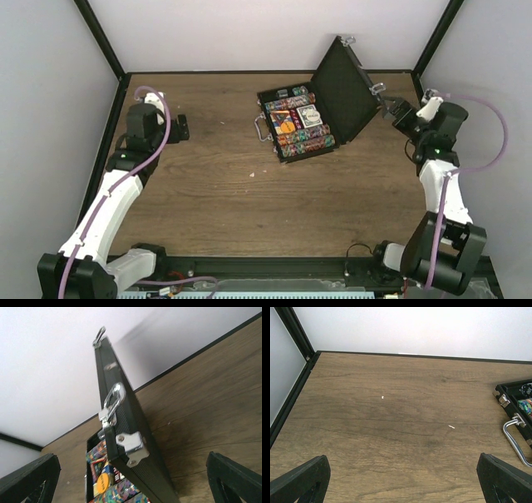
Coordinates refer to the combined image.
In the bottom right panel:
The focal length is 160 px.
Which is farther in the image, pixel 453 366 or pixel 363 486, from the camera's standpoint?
pixel 453 366

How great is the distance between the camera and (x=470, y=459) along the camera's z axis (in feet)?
1.071

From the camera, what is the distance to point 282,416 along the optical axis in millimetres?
398

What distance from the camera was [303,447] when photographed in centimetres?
33.0

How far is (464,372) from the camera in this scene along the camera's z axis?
18.61 inches

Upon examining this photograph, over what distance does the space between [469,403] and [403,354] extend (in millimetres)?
263

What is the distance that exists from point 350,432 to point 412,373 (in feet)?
0.779

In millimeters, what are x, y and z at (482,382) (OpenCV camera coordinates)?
(225, -67, 451)

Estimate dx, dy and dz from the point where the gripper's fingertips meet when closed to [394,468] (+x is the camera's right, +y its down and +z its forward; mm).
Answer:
(-17, 88, 217)

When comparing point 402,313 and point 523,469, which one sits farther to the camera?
point 402,313

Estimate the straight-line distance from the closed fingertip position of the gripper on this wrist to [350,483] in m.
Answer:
0.248

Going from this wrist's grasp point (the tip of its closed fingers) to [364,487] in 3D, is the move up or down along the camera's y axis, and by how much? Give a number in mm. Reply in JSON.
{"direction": "down", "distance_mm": 114}

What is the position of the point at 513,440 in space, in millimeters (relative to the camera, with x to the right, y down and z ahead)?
(240, 73, 344)

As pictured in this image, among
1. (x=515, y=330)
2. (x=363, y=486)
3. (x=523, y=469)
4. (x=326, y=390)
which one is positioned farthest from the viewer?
(x=515, y=330)

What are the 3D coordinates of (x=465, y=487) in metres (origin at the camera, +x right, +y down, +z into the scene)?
(0.117, 0.152, 0.297)

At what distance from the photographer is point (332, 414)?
37.8 cm

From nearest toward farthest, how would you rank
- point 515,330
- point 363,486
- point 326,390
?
point 363,486 → point 326,390 → point 515,330

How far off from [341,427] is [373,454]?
0.097 metres

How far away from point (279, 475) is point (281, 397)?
0.234 meters

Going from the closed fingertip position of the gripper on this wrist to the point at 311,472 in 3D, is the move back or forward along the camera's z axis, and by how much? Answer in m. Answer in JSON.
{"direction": "back", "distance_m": 0.018}

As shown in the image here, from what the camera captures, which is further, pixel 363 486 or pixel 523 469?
pixel 523 469

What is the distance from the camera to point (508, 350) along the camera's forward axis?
1.644 ft

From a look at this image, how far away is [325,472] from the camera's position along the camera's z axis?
0.091 meters

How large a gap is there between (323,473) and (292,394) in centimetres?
45.4

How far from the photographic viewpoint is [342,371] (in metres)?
0.458

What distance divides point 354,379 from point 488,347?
41.9 cm

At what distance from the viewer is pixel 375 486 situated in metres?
0.294
